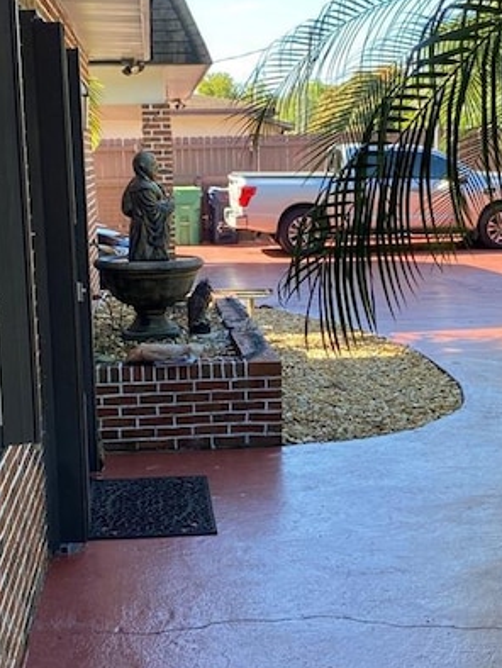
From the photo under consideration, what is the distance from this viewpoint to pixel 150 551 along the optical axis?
4444 mm

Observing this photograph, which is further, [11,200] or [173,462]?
[173,462]

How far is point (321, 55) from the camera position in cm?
362

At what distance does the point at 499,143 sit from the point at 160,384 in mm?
3730

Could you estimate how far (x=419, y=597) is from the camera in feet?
12.8

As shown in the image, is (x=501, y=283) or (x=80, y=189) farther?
(x=501, y=283)

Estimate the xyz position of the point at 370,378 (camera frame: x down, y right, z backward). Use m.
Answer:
(0.33, 0.89, -7.83)

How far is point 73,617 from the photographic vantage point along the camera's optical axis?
12.4 ft

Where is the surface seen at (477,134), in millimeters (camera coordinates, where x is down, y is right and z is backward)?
(-587, 668, -3129)

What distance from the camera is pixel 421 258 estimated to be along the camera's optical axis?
1545cm

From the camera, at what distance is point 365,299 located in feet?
7.49

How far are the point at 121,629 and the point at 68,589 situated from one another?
0.46m

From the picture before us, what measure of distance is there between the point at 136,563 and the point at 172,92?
9.22 metres

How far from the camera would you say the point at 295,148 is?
19943 millimetres

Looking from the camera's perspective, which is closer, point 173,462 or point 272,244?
point 173,462

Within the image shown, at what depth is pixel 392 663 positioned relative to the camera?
3.39 m

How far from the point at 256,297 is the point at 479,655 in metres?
7.93

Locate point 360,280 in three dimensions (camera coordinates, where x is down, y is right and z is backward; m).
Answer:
(-0.12, 0.25, -2.38)

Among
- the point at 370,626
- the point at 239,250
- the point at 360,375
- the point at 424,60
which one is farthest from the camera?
the point at 239,250

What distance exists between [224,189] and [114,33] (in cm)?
1043

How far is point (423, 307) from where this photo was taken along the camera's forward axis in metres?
11.4

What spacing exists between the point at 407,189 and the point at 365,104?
32.2 inches

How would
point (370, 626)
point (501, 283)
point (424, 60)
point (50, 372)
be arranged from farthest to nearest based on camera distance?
point (501, 283) → point (50, 372) → point (370, 626) → point (424, 60)
